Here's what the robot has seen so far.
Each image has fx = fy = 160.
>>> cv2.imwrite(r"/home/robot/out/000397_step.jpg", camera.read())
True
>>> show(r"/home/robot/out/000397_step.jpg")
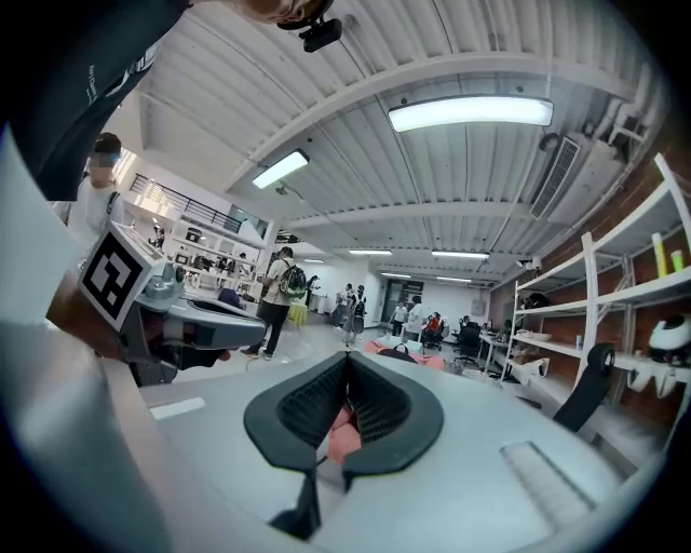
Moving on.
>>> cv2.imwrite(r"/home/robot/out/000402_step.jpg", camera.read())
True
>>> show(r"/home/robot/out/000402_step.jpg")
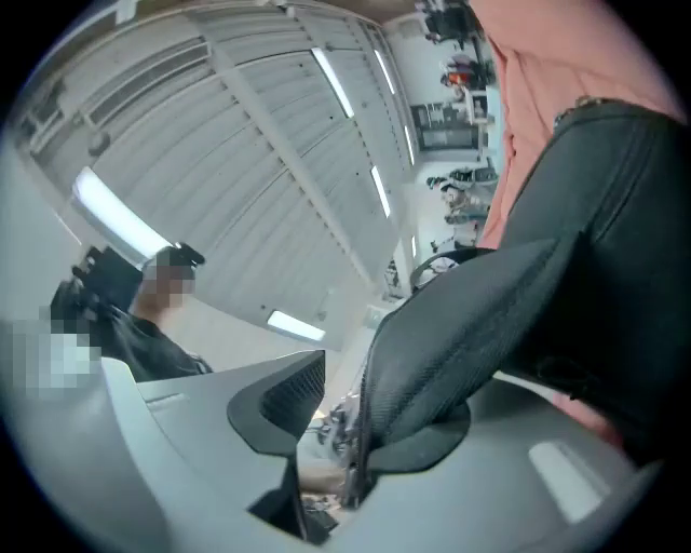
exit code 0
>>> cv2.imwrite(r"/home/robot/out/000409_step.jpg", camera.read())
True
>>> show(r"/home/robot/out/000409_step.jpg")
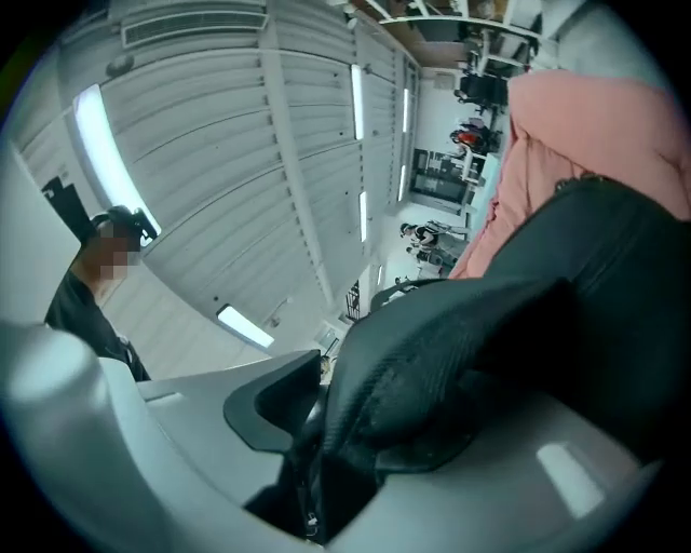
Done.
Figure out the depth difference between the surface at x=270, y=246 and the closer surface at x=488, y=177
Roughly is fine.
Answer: The surface at x=270, y=246 sits 1.2 m further back.
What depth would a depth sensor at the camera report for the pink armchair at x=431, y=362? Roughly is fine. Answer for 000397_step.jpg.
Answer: Around 1.0 m.
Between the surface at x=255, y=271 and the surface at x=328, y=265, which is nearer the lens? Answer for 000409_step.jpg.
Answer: Going with the surface at x=255, y=271.
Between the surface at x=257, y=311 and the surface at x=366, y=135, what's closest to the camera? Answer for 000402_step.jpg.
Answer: Closer: the surface at x=257, y=311
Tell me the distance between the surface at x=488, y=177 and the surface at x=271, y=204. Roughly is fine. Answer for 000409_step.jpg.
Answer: 2.4 m
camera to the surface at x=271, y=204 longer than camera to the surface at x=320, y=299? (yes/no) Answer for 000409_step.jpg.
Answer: No.
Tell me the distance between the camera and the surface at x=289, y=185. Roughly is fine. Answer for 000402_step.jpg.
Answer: Depth: 2.0 m.
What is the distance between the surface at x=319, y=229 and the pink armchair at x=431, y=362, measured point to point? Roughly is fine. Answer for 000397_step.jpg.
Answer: It's about 4.2 m.
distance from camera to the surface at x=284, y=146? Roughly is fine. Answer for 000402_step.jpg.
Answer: 1.6 m or so.
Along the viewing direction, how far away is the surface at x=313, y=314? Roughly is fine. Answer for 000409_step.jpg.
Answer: I'd say 4.1 m.
